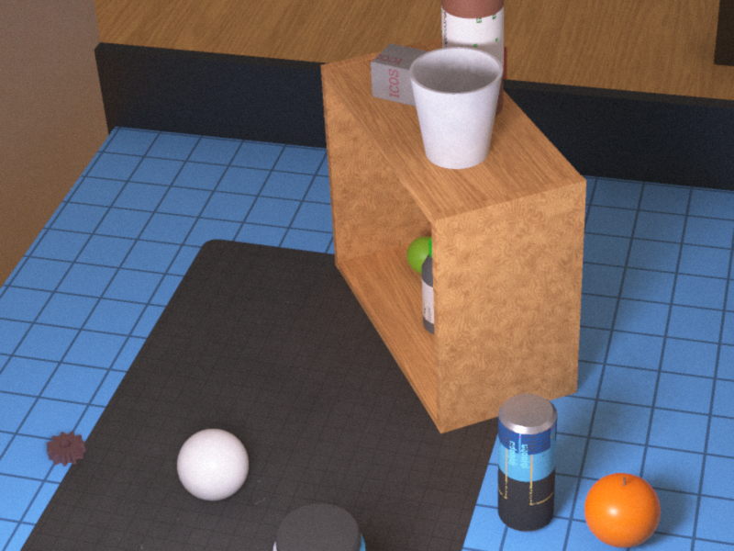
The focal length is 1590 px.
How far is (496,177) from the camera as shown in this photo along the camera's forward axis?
149.9cm

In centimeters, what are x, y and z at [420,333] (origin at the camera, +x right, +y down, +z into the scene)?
(5.8, 6.3, 172.0)

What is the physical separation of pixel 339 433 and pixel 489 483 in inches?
6.54

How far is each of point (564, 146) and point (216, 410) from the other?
0.579 meters

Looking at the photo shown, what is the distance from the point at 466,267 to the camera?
149.4 cm

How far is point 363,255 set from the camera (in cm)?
183.6

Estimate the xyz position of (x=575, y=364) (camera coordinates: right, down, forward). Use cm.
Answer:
(21.3, 9.0, 162.3)

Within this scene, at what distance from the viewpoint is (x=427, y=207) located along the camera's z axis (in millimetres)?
1466

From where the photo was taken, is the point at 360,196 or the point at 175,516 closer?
the point at 175,516

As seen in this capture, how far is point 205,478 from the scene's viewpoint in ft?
4.938

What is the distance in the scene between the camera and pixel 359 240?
1.821 metres

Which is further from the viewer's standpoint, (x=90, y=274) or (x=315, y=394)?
(x=90, y=274)

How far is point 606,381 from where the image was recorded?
166.0cm

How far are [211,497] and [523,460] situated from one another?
30.5cm

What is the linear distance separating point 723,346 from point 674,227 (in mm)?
220

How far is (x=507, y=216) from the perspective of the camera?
1.477 m

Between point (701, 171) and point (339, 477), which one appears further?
point (701, 171)
